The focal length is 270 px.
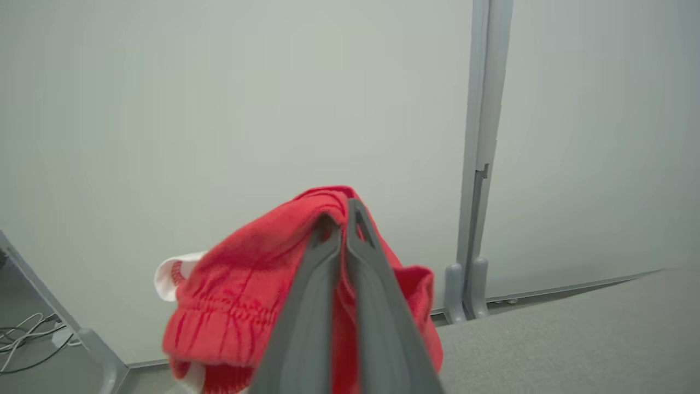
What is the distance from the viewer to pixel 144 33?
1.349ft

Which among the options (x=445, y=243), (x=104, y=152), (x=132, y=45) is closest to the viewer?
(x=132, y=45)

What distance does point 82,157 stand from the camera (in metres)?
0.490

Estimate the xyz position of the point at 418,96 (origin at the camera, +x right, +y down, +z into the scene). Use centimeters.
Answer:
(12.7, -17.0, 49.0)

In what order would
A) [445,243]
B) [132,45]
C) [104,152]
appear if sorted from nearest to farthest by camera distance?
[132,45]
[104,152]
[445,243]

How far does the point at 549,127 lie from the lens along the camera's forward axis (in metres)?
0.543

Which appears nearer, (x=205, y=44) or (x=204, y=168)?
(x=205, y=44)

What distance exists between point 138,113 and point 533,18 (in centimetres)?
71.4

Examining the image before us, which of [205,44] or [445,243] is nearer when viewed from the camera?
[205,44]

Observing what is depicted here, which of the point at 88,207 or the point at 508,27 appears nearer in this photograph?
the point at 508,27

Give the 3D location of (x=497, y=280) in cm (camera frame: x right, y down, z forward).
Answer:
(40.9, 25.5, 73.2)

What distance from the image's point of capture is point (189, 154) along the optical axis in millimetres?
505

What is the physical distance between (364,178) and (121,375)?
0.907 m

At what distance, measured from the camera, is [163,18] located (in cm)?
40.5

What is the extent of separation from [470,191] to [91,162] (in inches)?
30.42

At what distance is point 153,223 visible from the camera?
56.6cm

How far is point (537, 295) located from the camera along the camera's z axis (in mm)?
757

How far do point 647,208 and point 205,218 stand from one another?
1078 millimetres

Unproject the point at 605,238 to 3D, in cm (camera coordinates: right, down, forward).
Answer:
(68.3, 13.4, 68.9)

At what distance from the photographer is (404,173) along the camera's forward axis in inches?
21.95

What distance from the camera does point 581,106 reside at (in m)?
0.527

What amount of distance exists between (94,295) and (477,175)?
970 mm

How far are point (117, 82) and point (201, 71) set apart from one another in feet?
0.479
